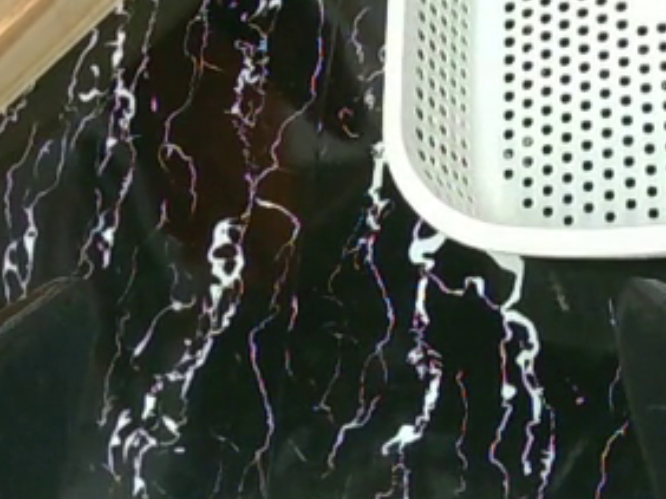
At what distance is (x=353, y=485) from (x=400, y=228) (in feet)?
0.460

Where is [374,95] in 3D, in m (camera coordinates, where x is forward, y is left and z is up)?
(0.558, -0.025, 0.094)

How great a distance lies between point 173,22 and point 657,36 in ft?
1.104

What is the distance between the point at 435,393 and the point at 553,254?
0.401 feet

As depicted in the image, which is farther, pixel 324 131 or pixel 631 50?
pixel 324 131

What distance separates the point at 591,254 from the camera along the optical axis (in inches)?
15.00

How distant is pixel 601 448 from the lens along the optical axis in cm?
43.6

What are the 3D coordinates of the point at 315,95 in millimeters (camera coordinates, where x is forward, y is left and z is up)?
(577, 11, 97)

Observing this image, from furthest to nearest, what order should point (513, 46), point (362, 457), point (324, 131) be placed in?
point (324, 131) → point (513, 46) → point (362, 457)

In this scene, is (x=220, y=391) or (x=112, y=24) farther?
(x=112, y=24)

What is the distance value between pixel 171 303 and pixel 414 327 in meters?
0.159

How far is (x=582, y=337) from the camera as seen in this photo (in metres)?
0.457

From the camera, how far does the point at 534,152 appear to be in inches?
19.42

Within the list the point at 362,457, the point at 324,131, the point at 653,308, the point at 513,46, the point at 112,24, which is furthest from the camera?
the point at 112,24

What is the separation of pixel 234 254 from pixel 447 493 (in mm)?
192

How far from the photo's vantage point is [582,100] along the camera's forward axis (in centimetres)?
49.1

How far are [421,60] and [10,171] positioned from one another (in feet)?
1.129

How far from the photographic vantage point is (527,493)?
0.444m

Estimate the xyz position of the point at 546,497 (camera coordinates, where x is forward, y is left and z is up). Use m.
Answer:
(0.439, -0.100, -0.116)

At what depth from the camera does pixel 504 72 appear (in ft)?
1.700

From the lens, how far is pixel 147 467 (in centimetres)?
53.7

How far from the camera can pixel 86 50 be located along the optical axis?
679 mm

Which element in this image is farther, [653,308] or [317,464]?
[317,464]
